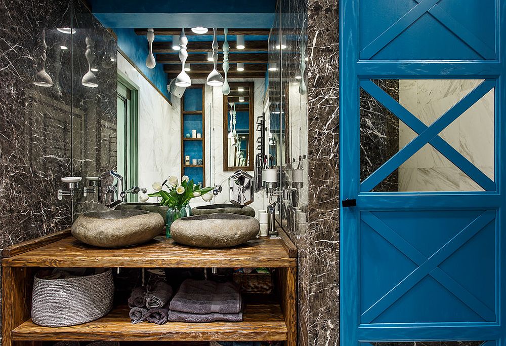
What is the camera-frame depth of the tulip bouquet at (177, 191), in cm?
192.3
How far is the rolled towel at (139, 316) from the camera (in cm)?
150.2
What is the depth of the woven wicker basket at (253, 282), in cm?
182.3
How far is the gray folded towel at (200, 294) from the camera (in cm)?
157.0
